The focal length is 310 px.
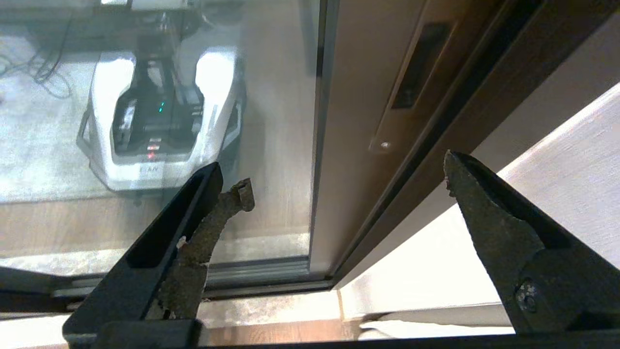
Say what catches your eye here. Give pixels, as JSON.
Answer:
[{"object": "slim recessed handle", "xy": [416, 66]}, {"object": "pale wall", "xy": [557, 193]}, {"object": "dark jamb", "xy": [465, 87]}]

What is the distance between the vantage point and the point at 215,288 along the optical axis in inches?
41.92
